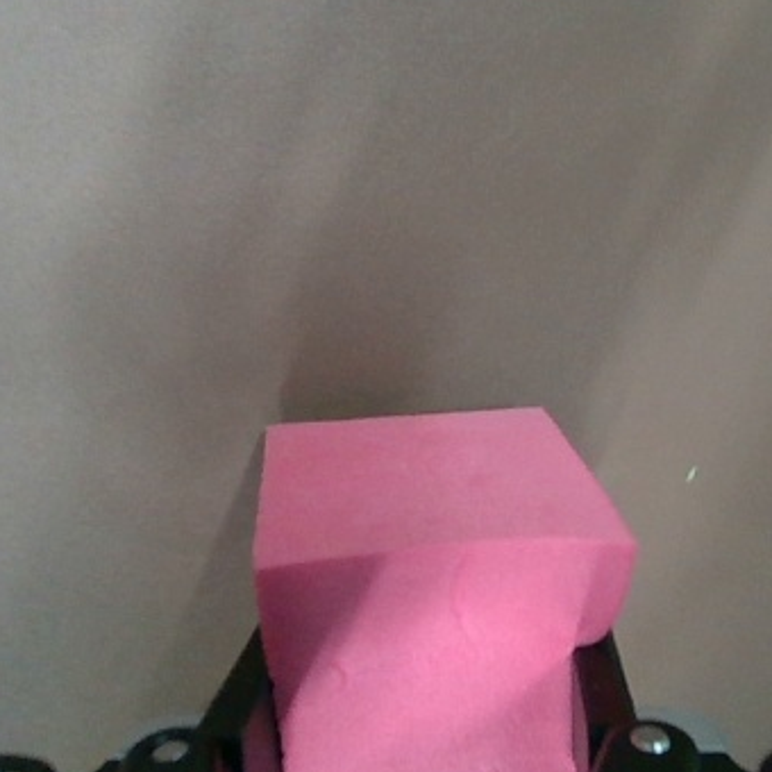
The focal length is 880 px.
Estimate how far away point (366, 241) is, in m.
0.185
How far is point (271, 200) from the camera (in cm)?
17.4
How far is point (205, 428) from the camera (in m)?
0.183
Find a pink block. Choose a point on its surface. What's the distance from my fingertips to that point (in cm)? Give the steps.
Where the fingertips would meet: pixel (433, 657), depth ≈ 16.4 cm
Pink block: pixel (443, 550), depth ≈ 12.6 cm
Ahead = object depth − fingertip depth = 12.6 − 16.4 = -3.8 cm
Right of the fingertips ≈ 0.4 cm
Down from the fingertips ≈ -2.9 cm
Total distance = √(ahead² + right² + down²) = √((-3.8)² + 0.4² + (-2.9)²) = 4.8 cm
